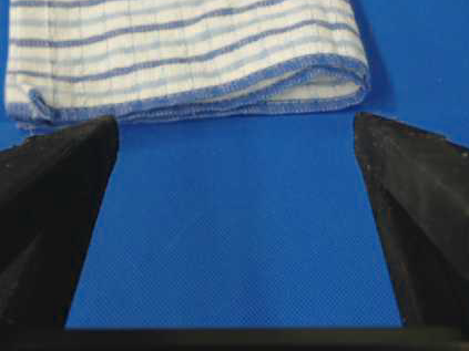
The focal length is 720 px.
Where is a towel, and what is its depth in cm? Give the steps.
Position in the image: (222, 16)
Endpoints: (9, 28), (351, 9)
Size in the image = sqrt((351 - 9)^2 + (28 - 9)^2) = 343 px
Real size: about 17.4 cm
Depth = focal length * real size / size in the image = 720 * 17.4 / 343 = 36.5 cm
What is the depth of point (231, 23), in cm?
36.7
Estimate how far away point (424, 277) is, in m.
0.124
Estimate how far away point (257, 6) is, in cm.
37.3
